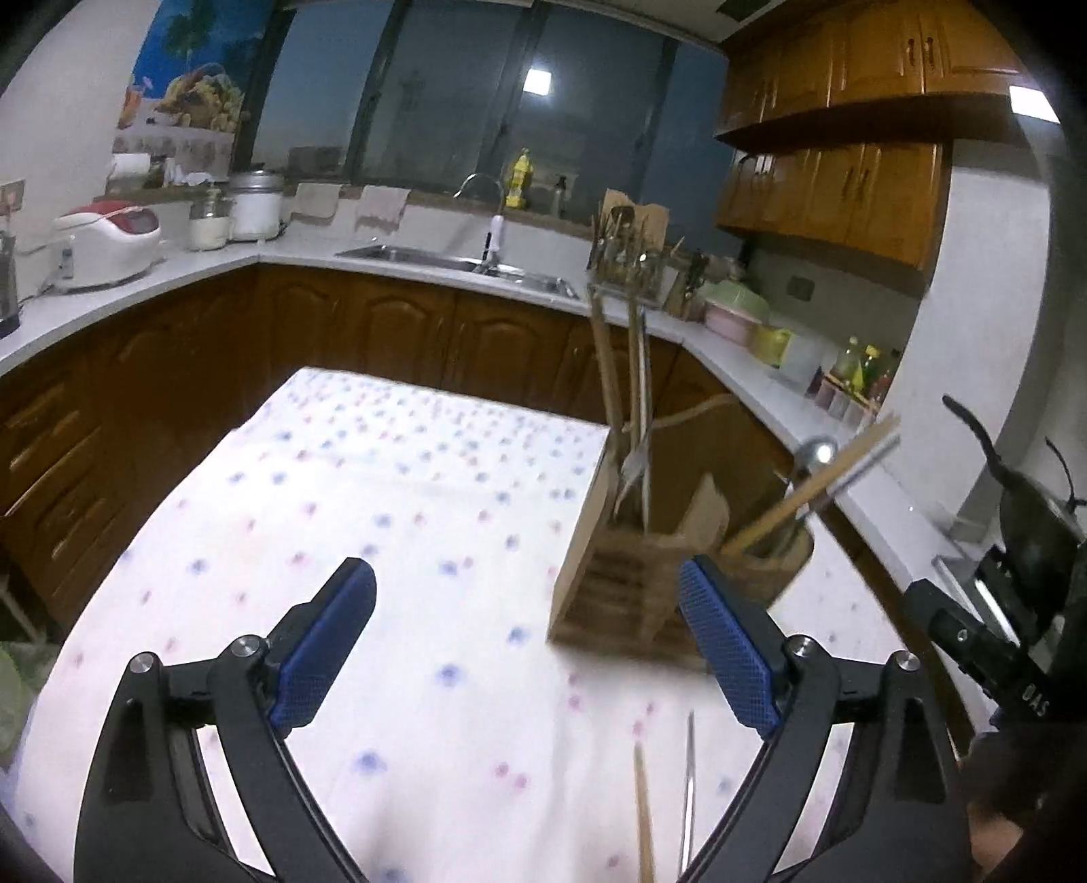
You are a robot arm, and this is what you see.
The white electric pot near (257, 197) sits 1148 mm from the camera.
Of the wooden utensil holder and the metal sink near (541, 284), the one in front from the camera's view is the wooden utensil holder.
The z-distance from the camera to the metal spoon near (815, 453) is 249 mm.
